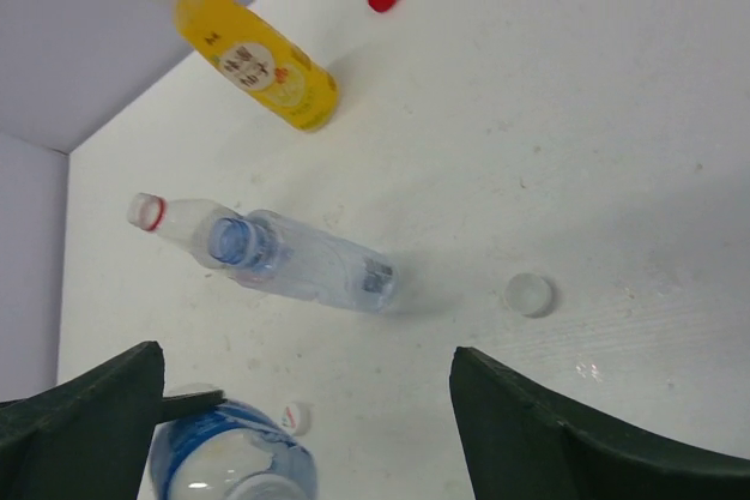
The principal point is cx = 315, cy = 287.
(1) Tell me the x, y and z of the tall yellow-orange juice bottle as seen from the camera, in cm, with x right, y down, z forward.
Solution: (-4.6, -20.1, 47.0)
